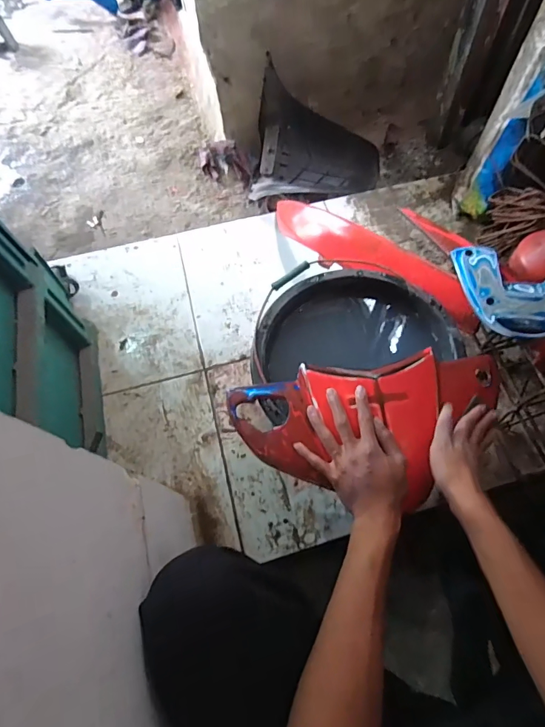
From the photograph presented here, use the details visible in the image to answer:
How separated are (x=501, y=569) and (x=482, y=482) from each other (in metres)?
0.371

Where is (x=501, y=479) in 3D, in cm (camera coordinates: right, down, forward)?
(43.3, 21.5, 75.1)

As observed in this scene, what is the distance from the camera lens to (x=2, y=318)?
0.654 metres

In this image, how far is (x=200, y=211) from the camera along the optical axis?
1206mm

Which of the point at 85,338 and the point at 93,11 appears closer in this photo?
the point at 85,338

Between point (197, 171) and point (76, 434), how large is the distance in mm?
868

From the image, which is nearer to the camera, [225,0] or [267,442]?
[267,442]

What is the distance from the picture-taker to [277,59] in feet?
3.352

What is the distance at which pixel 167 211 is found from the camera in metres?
1.228

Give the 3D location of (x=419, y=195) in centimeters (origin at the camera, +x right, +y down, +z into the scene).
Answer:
(39.0, -44.5, 105.1)

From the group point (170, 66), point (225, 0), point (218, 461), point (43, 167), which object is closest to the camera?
point (218, 461)

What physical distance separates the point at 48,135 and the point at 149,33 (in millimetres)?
605

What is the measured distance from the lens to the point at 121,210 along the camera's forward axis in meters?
1.238

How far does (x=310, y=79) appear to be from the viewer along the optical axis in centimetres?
109.1

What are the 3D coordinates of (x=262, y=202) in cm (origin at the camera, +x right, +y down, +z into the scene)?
(-2.3, -43.7, 110.9)

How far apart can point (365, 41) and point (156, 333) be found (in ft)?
2.995

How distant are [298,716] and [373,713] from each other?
65 millimetres

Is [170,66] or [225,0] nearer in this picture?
[225,0]

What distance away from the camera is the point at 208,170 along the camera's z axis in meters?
1.249

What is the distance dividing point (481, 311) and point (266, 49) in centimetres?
83.9

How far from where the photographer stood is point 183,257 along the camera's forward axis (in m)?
1.018

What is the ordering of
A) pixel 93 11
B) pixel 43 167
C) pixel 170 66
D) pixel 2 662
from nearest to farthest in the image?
pixel 2 662
pixel 43 167
pixel 170 66
pixel 93 11

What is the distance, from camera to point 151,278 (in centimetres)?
99.7
